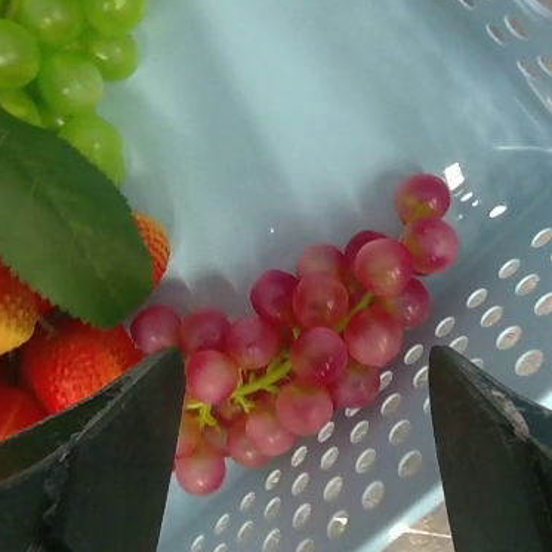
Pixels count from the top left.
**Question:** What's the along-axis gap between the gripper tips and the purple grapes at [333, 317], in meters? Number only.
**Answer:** 0.025

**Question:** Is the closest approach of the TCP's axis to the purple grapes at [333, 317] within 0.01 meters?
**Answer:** No

